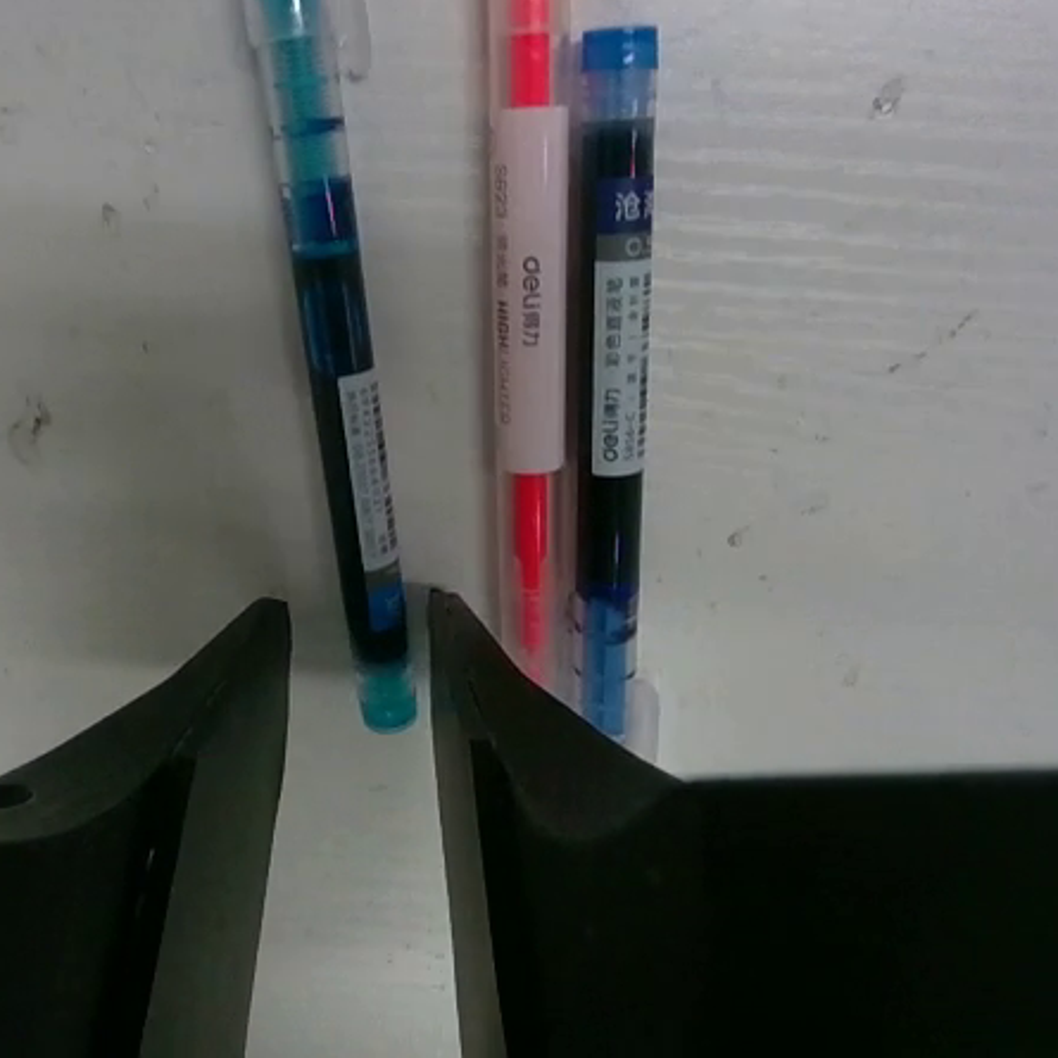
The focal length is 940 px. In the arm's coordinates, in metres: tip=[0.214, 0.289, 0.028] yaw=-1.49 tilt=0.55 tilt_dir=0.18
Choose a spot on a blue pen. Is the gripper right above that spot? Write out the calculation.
Blue pen: at (317, 141)
Spot straight below the gripper: (359, 615)
Offset right in the image ≈ -0.003 m
Offset up in the image ≈ 0.070 m
Image right, in the arm's axes = (cos(yaw), sin(yaw)) = (cos(-1.49), sin(-1.49)) = (0.081, -0.997)
Image up, in the arm's axes = (-sin(yaw), cos(yaw)) = (0.997, 0.081)
Move = offset right × image right + offset up × image up = -0.003 × (0.081, -0.997) + 0.070 × (0.997, 0.081) = (0.070, 0.009) m
Target = tip + move = (0.214, 0.289) + (0.070, 0.009) = (0.284, 0.298) m
Distance to move = √(0.070² + 0.009²) = 0.071 m
Lined up (within 0.02 m)? 0.071 ≥ 0.02, so no
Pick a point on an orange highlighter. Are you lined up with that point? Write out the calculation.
Orange highlighter: at (517, 255)
Spot straight below the gripper: (359, 615)
Offset right in the image ≈ 0.024 m
Offset up in the image ≈ 0.056 m
Image right, in the arm's axes = (cos(yaw), sin(yaw)) = (cos(-1.49), sin(-1.49)) = (0.081, -0.997)
Image up, in the arm's axes = (-sin(yaw), cos(yaw)) = (0.997, 0.081)
Move = offset right × image right + offset up × image up = 0.024 × (0.081, -0.997) + 0.056 × (0.997, 0.081) = (0.058, -0.019) m
Target = tip + move = (0.214, 0.289) + (0.058, -0.019) = (0.272, 0.270) m
Distance to move = √(0.058² + (-0.019)²) = 0.061 m
Lined up (within 0.02 m)? 0.061 ≥ 0.02, so no
